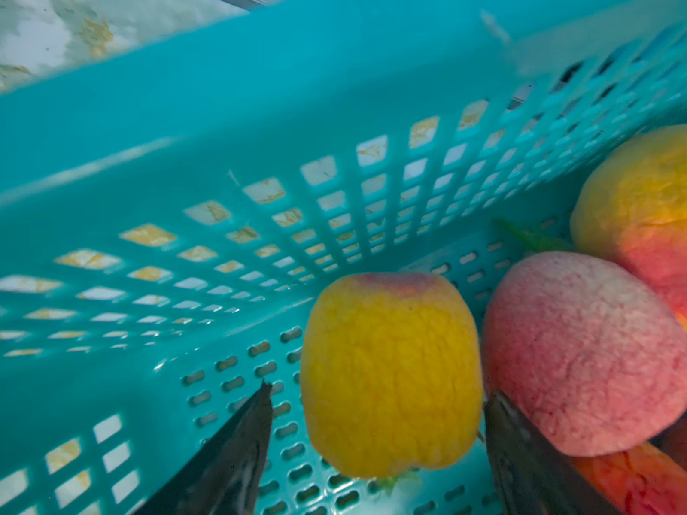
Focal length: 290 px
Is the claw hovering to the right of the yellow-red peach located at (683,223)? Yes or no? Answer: no
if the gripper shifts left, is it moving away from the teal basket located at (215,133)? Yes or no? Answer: no
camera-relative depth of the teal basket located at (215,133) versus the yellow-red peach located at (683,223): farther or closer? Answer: closer
